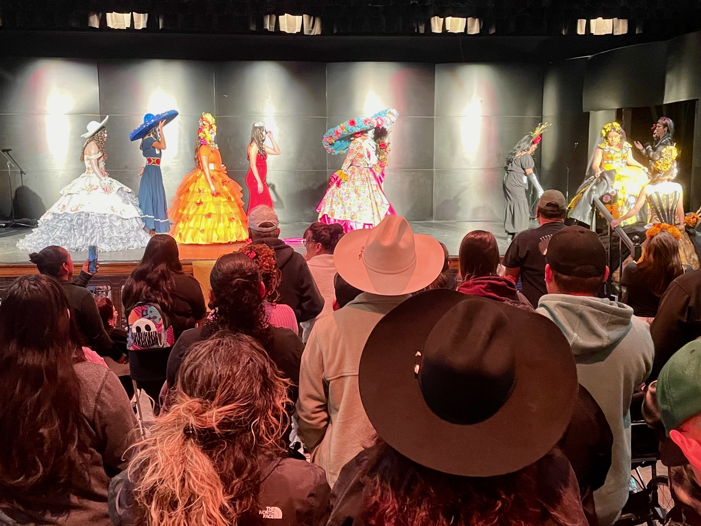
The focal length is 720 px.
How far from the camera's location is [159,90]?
1130 centimetres

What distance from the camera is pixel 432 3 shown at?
31.5ft

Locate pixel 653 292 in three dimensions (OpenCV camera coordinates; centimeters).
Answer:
(149, 14, 356)

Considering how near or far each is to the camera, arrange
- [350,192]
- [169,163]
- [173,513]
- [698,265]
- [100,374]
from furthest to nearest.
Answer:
[169,163], [350,192], [698,265], [100,374], [173,513]

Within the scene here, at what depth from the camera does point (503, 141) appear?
12183mm

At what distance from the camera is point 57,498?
69.2 inches

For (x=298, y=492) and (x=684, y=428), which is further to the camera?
(x=298, y=492)

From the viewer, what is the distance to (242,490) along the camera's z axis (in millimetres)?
1413

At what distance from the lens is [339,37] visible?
11.2m

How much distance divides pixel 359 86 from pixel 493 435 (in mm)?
11031

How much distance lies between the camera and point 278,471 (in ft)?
4.88

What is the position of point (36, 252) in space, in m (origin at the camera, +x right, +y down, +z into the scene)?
(-3.31, -0.12, 7.52)

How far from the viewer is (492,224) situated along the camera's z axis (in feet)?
37.8

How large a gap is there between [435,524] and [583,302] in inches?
42.3

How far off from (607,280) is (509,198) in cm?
439

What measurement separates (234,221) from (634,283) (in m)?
5.33

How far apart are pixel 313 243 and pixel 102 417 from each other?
2.68 m

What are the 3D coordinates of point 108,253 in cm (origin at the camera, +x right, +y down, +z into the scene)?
(-272, -11, 799)

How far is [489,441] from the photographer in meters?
1.09

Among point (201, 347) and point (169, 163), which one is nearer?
point (201, 347)

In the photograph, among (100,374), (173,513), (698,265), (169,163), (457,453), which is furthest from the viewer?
(169,163)

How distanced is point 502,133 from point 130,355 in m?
10.0

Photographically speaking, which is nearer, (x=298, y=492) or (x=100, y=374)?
(x=298, y=492)
